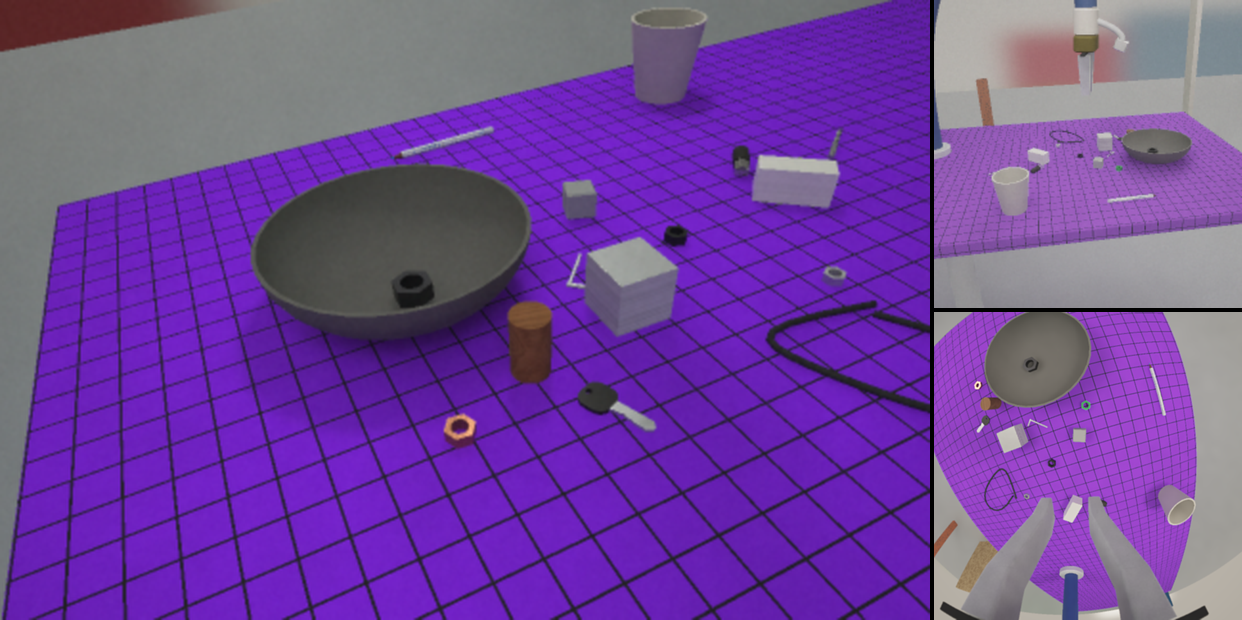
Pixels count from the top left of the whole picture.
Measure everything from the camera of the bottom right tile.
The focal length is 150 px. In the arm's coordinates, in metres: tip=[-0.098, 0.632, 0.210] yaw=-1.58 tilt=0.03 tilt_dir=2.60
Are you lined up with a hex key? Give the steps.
Hex key: pixel (1036, 422)
Where the gripper would land: (1077, 446)
Offset right in the image ~ -0.077 m
Offset up in the image ~ 0.052 m
Image right, in the arm's axes = (cos(yaw), sin(yaw)) = (cos(-1.58), sin(-1.58)) = (-0.009, -1.000)
Image up, in the arm's axes = (-sin(yaw), cos(yaw)) = (1.000, -0.009)
Move = offset right * image right + offset up * image up = -0.077 * (-0.009, -1.000) + 0.052 * (1.000, -0.009) = (0.053, 0.077) m
Target = tip + move = (-0.098, 0.632) + (0.053, 0.077) = (-0.045, 0.709) m
Length of the move = sqrt(0.053**2 + 0.077**2) = 0.093 m
Lined up (within 0.02 m)? 0.093 >= 0.02, so no
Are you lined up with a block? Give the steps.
Block: pixel (1079, 434)
Where the gripper would land: (1077, 446)
Offset right in the image ~ 0.006 m
Offset up in the image ~ 0.027 m
Image right, in the arm's axes = (cos(yaw), sin(yaw)) = (cos(-1.58), sin(-1.58)) = (-0.009, -1.000)
Image up, in the arm's axes = (-sin(yaw), cos(yaw)) = (1.000, -0.009)
Move = offset right * image right + offset up * image up = 0.006 * (-0.009, -1.000) + 0.027 * (1.000, -0.009) = (0.027, -0.006) m
Target = tip + move = (-0.098, 0.632) + (0.027, -0.006) = (-0.071, 0.626) m
Length of the move = sqrt(0.027**2 + (-0.006)**2) = 0.028 m
Lined up (within 0.02 m)? 0.028 >= 0.02, so no
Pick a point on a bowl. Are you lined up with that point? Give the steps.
Bowl: pixel (1047, 347)
Where the gripper would land: (1077, 446)
Offset right in the image ~ -0.051 m
Offset up in the image ~ 0.206 m
Image right, in the arm's axes = (cos(yaw), sin(yaw)) = (cos(-1.58), sin(-1.58)) = (-0.009, -1.000)
Image up, in the arm's axes = (-sin(yaw), cos(yaw)) = (1.000, -0.009)
Move = offset right * image right + offset up * image up = -0.051 * (-0.009, -1.000) + 0.206 * (1.000, -0.009) = (0.206, 0.049) m
Target = tip + move = (-0.098, 0.632) + (0.206, 0.049) = (0.108, 0.681) m
Length of the move = sqrt(0.206**2 + 0.049**2) = 0.212 m
Lined up (within 0.02 m)? 0.212 >= 0.02, so no
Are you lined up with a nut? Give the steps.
Nut: pixel (1051, 465)
Where the gripper would land: (1077, 446)
Offset right in the image ~ -0.056 m
Offset up in the image ~ -0.039 m
Image right, in the arm's axes = (cos(yaw), sin(yaw)) = (cos(-1.58), sin(-1.58)) = (-0.009, -1.000)
Image up, in the arm's axes = (-sin(yaw), cos(yaw)) = (1.000, -0.009)
Move = offset right * image right + offset up * image up = -0.056 * (-0.009, -1.000) + (-0.039) * (1.000, -0.009) = (-0.038, 0.056) m
Target = tip + move = (-0.098, 0.632) + (-0.038, 0.056) = (-0.136, 0.688) m
Length of the move = sqrt((-0.038)**2 + 0.056**2) = 0.068 m
Lined up (within 0.02 m)? 0.068 >= 0.02, so no
